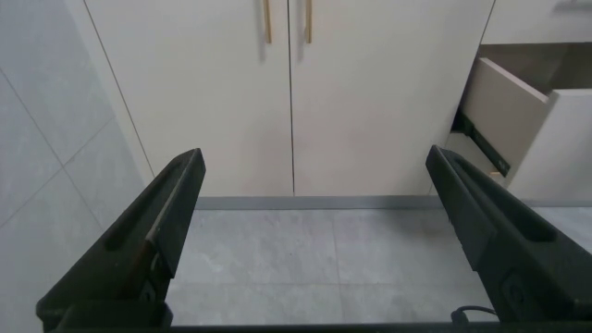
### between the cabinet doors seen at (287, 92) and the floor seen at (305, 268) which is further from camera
floor

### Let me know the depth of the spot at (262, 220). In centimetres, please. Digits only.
101.1

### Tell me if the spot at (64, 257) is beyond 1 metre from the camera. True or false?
false

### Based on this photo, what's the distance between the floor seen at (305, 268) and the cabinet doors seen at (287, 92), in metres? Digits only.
0.505

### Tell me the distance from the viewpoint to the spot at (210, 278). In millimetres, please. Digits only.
857

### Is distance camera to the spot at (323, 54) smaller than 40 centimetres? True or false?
false

